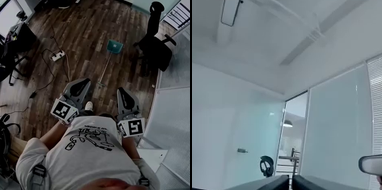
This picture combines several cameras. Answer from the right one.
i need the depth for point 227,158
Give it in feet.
6.7 ft

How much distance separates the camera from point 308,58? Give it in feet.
8.7 ft

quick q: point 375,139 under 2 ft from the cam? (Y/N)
N

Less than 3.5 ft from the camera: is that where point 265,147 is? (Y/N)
N

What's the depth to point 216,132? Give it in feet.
6.9 ft

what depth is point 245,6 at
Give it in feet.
6.7 ft

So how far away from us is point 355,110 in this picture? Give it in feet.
4.3 ft

